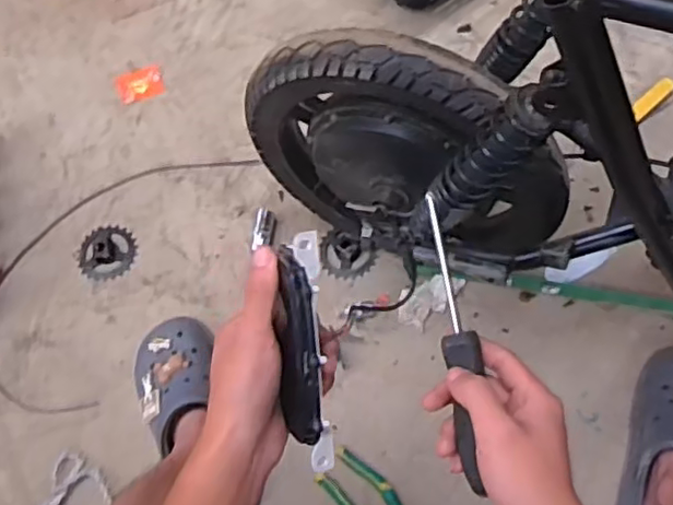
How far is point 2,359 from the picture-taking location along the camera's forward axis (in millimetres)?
1020

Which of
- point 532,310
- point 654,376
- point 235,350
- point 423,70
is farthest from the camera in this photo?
point 532,310

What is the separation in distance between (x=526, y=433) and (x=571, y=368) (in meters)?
0.55

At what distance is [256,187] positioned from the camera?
1079 millimetres

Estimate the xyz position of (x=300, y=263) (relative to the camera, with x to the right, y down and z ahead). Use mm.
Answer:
(-20, 7, 430)

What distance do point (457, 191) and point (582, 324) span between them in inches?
16.21

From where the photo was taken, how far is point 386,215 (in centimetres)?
76.1

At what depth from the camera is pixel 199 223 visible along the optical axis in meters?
1.07

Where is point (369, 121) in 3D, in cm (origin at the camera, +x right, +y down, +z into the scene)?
(3.8, -13.9, 74.3)

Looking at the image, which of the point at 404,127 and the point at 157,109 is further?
the point at 157,109

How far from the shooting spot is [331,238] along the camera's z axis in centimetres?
102.5

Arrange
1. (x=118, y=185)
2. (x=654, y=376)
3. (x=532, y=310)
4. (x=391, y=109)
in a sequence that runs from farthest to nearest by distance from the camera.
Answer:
(x=118, y=185)
(x=532, y=310)
(x=654, y=376)
(x=391, y=109)

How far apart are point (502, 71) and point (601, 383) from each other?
1.432 feet

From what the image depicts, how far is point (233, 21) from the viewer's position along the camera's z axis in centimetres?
121.6

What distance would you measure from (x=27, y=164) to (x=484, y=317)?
0.75 metres

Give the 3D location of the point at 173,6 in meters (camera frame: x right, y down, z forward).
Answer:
(-0.279, -0.428, 1.245)

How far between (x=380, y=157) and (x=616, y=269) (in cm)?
41.6

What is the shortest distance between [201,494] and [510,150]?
34.1cm

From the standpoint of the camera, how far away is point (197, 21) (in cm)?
122.7

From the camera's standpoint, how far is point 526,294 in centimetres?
95.9

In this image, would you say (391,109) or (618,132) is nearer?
(618,132)

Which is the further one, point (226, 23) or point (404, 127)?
point (226, 23)

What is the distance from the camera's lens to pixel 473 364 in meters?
0.45
